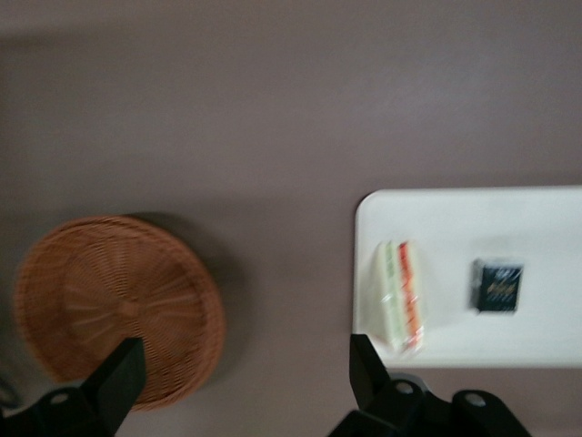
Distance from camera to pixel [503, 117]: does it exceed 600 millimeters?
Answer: No
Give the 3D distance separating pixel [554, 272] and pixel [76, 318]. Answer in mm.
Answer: Roughly 702 millimeters in a straight line.
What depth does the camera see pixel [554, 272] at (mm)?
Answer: Pixel [554, 272] sits about 498 millimeters away.
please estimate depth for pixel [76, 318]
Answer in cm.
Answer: About 52.8 centimeters from the camera.
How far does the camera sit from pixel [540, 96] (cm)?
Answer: Depth: 44.7 centimeters.
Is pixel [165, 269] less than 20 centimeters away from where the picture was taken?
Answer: No
